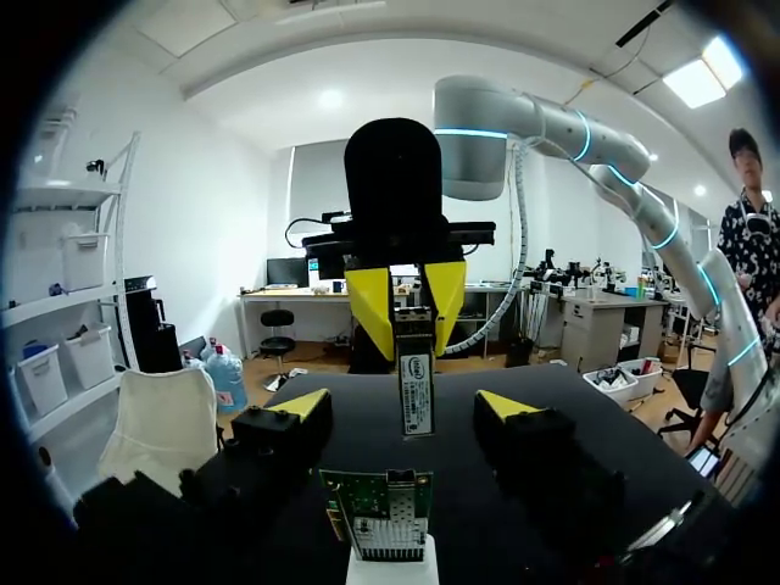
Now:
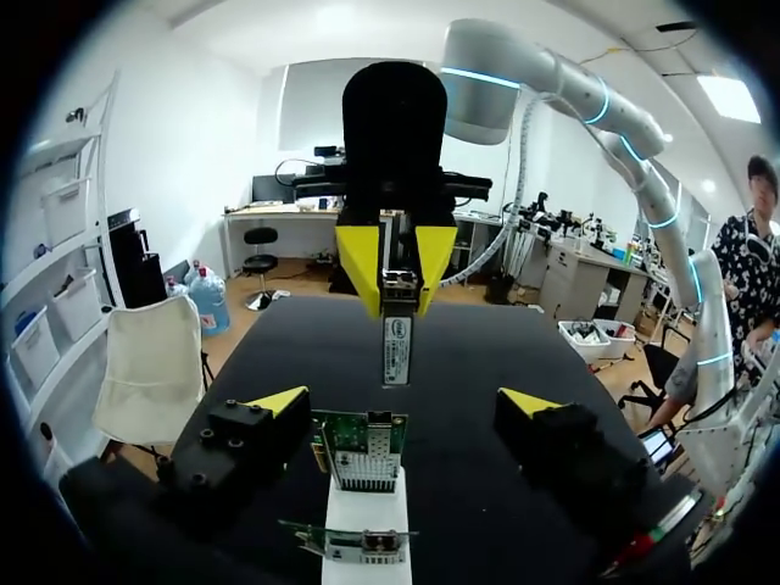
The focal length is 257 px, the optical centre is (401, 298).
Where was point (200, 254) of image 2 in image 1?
[216, 332]
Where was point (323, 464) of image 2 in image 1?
[341, 533]
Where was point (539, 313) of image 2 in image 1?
[561, 366]
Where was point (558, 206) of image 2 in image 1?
[565, 259]
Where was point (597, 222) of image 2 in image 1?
[606, 266]
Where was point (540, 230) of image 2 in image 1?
[552, 288]
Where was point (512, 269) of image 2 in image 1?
[530, 333]
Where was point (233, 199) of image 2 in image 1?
[248, 280]
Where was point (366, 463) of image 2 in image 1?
[388, 530]
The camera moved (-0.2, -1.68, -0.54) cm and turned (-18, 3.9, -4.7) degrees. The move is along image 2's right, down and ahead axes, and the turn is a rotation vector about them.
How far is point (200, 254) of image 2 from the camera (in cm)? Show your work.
Match in image 1: (216, 332)
Lens distortion: too large to triangulate
Estimated depth ≈ 186.3 cm
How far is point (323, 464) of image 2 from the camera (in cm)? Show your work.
Match in image 1: (341, 533)
Lens distortion: too large to triangulate
Estimated depth ≈ 17.7 cm
